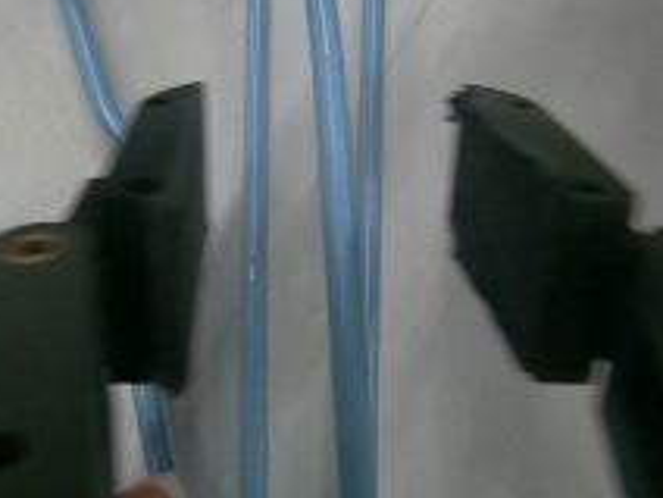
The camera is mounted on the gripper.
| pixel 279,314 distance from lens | 124 millimetres. |
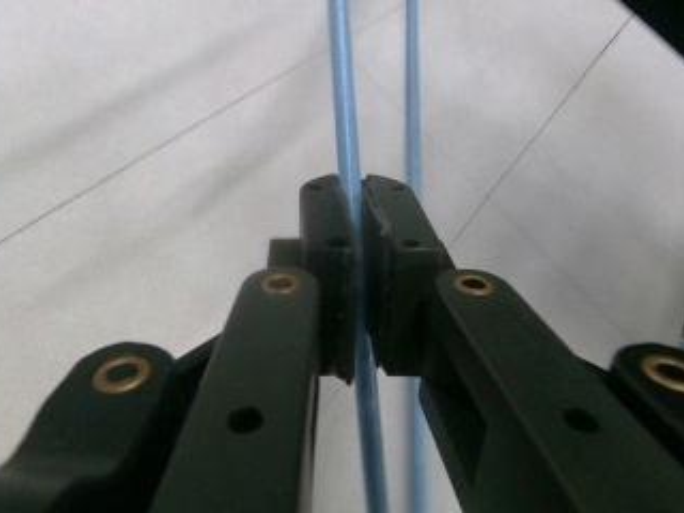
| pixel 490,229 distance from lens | 193 millimetres. |
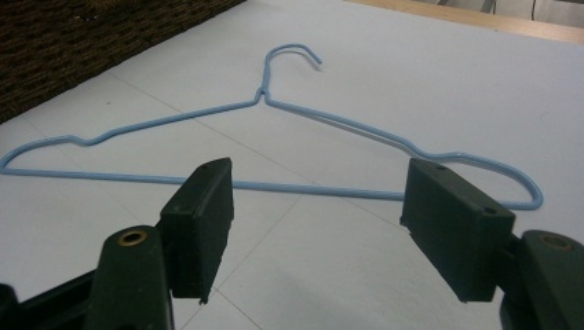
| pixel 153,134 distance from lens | 258 millimetres. |
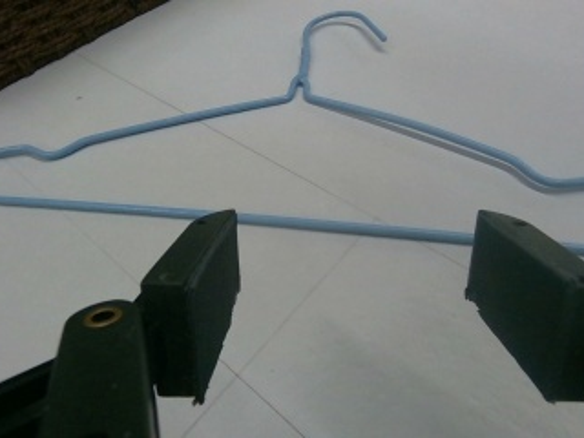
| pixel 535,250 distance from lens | 75 millimetres. |
